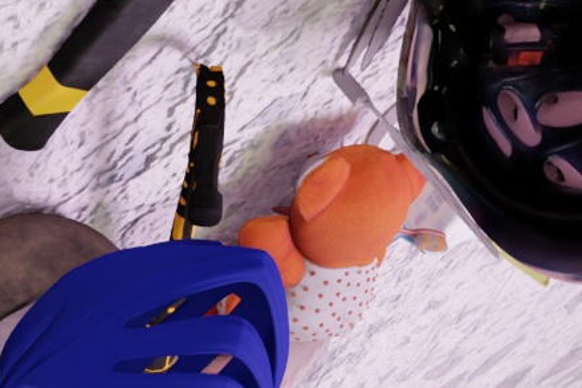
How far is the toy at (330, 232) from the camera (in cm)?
93.8
